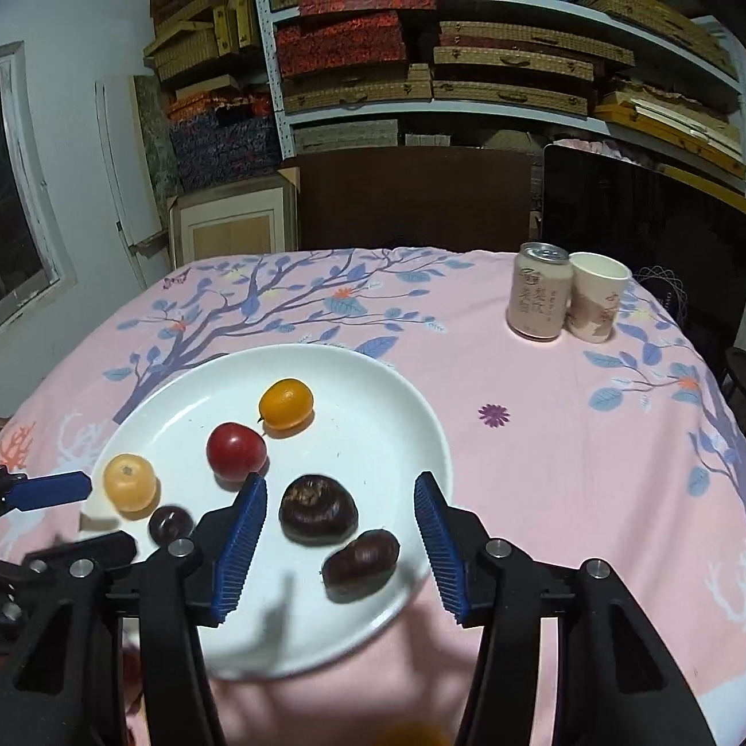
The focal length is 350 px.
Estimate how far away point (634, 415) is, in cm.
22.7
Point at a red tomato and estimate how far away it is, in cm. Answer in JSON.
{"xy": [236, 451], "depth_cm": 21.5}
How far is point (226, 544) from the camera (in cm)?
8.0
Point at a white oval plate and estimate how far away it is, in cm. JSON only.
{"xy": [373, 434], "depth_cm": 24.9}
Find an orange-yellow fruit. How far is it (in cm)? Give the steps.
Position in the image: (287, 402)
Edge pixels: (265, 423), (307, 386)
Size in pixels = √((307 − 265)² + (423 − 386)²) = 56 px
Actual size ≈ 4.0 cm
Distance from the camera = focal length × actual size / size in pixels = 350 × 4.0 / 56 = 25.0 cm
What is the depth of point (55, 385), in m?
0.36
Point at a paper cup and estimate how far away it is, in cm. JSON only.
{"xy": [599, 278], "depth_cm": 26.4}
